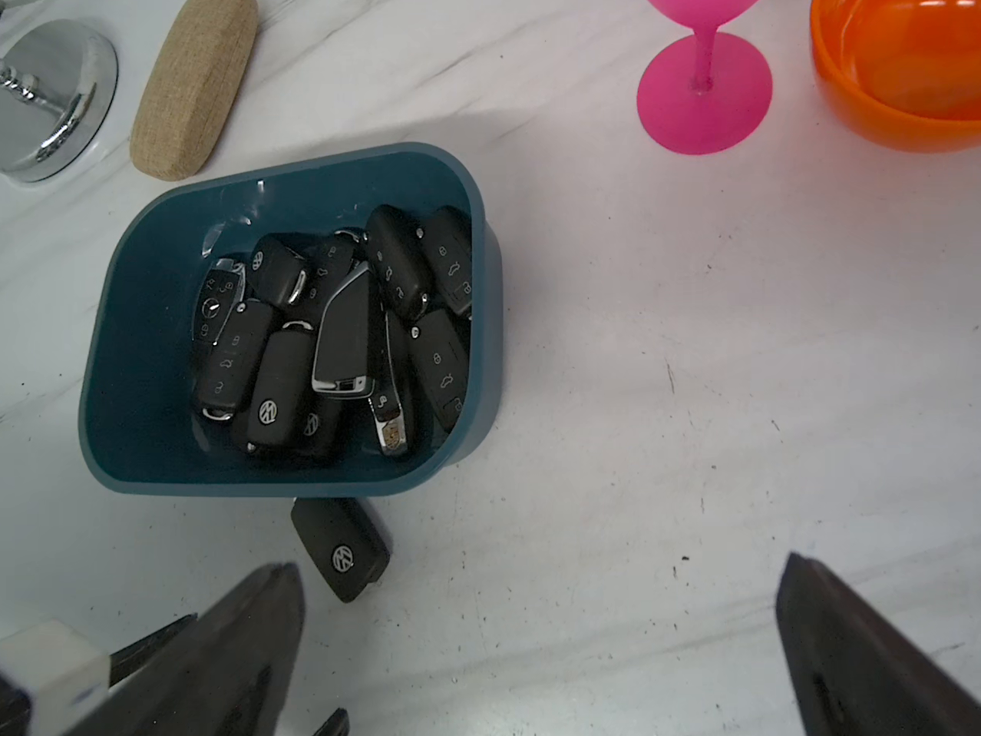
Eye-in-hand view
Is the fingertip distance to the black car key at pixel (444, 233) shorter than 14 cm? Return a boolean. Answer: false
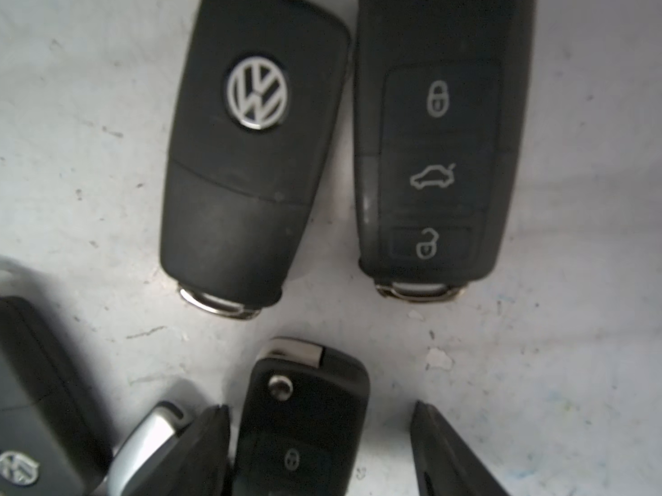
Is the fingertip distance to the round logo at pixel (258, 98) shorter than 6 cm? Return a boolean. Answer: false
